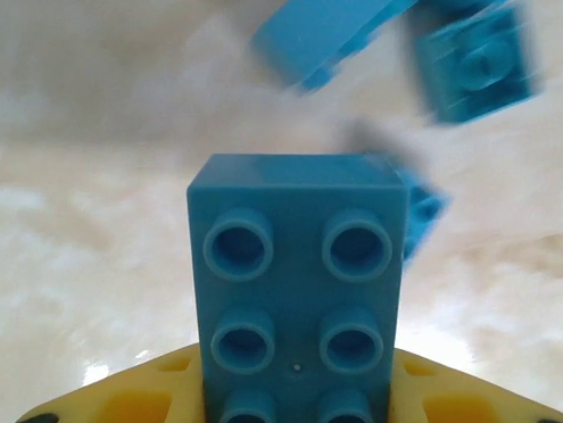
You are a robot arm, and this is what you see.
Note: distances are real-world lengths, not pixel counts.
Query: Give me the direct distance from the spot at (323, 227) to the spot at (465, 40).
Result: 111 millimetres
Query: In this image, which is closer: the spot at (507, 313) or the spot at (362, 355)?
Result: the spot at (362, 355)
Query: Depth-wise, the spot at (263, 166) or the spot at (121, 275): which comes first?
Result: the spot at (263, 166)
